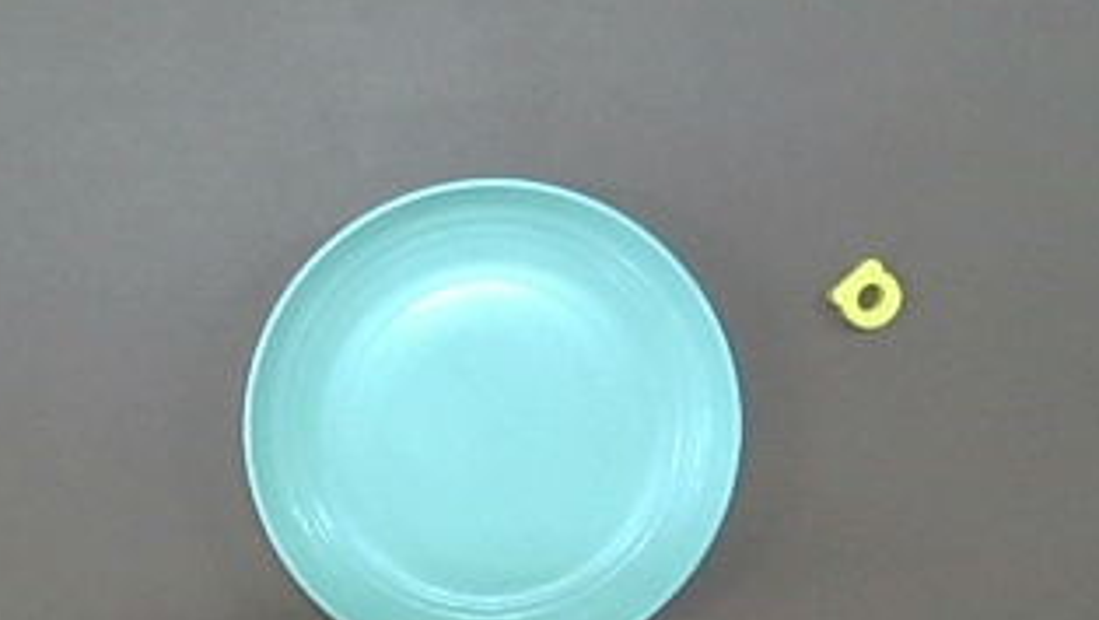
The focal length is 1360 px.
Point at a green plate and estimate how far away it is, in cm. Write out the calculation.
Location: (498, 397)
Endpoints: (246, 425), (740, 425)
Size in pixels = 740 − 246 = 494 px
True size ≈ 19.6 cm
Distance from the camera = focal length × true size ÷ size in pixels = 1360 × 19.6 ÷ 494 = 54.0 cm
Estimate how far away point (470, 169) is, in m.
0.548
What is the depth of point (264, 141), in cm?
54.5
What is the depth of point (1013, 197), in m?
0.554
